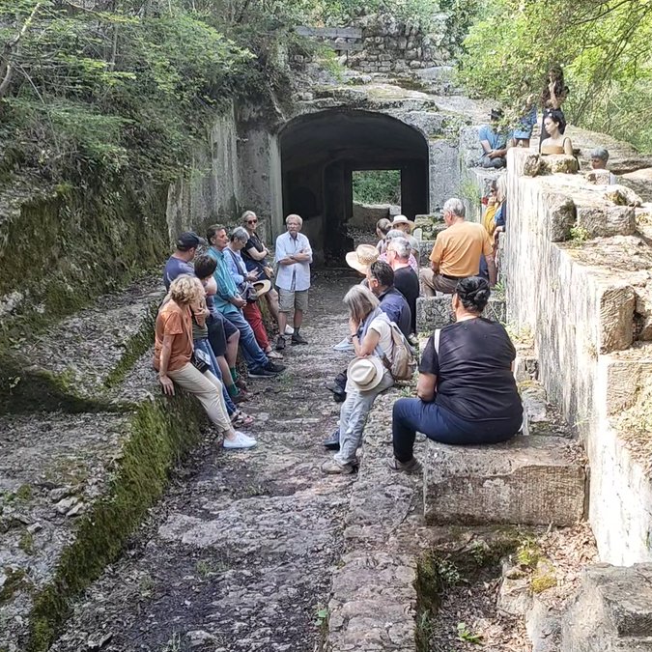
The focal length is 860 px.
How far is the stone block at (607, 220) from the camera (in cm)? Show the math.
Edge pixels: (577, 223), (637, 222)
Physical span: about 36.8 cm
Span in pixels = sqrt((637 - 577)^2 + (223 - 222)^2) = 60 px
Depth = focal length * physical span / span in pixels = 860 * 36.8 / 60 = 527.5 cm
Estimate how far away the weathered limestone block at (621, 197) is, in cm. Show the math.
Edge pixels: (605, 190), (642, 203)
Physical span: about 28.1 cm
Span in pixels = sqrt((642 - 605)^2 + (203 - 190)^2) = 39 px
Depth = focal length * physical span / span in pixels = 860 * 28.1 / 39 = 619.6 cm
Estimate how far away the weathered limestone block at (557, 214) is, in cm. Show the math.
Edge pixels: (559, 193), (559, 242)
Physical span: about 30.6 cm
Span in pixels = 242 - 193 = 49 px
Depth = focal length * physical span / span in pixels = 860 * 30.6 / 49 = 537.1 cm
